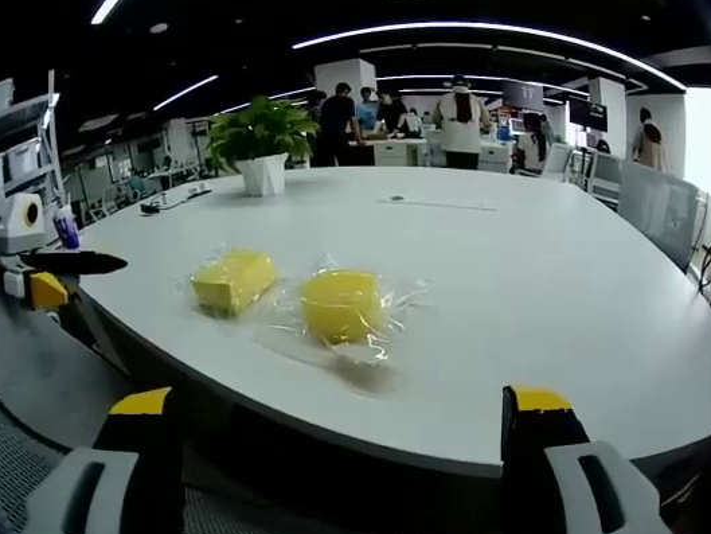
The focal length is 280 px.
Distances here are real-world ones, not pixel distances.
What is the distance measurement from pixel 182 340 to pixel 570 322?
42.9cm

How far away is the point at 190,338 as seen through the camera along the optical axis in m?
0.269

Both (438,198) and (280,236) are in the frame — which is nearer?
(280,236)

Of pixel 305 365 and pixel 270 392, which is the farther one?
pixel 305 365

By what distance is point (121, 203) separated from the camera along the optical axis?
4543mm

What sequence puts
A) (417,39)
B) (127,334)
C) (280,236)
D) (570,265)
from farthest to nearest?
(417,39), (280,236), (570,265), (127,334)

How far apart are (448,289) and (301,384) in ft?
0.650

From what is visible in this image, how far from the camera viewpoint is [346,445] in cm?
17.1

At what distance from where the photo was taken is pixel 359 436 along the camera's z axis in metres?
0.170

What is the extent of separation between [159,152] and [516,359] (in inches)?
287.36

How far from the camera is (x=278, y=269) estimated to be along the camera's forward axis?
40.1cm

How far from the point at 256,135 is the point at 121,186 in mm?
6288

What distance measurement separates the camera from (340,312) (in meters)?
0.249

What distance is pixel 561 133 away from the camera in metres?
4.717

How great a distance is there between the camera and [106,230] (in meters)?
0.857

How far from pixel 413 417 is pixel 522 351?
4.81 inches

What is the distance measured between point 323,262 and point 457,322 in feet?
0.697

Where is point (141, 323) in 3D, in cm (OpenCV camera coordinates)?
(-28.4, 7.6, 29.4)

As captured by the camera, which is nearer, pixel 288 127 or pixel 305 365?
pixel 305 365

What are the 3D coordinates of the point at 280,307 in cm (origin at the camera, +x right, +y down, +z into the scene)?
(-8.6, 4.6, 31.6)

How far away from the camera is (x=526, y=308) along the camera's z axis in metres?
0.272

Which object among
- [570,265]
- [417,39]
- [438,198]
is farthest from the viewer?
[417,39]

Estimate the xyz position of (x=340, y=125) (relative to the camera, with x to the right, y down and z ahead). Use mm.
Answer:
(-161, -1687, 3088)
